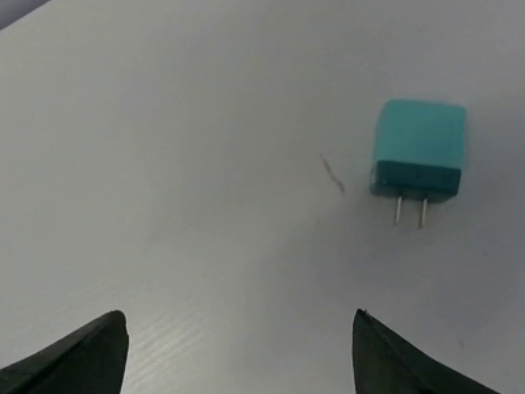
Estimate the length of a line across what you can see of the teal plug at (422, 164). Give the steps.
Real span ≈ 4.1 cm
Edges: (374, 159), (460, 168)
Apparent span = √((460 - 374)² + (168 - 159)²) = 86 px
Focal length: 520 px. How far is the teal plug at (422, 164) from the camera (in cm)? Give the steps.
Depth = focal length × real span / apparent span = 520 × 4.1 / 86 = 24.8 cm
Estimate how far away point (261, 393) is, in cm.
27.3
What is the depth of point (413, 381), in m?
0.095
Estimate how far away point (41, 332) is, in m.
0.278
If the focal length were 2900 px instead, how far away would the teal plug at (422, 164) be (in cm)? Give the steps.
Depth = focal length × real span / apparent span = 2900 × 4.1 / 86 = 138.3 cm
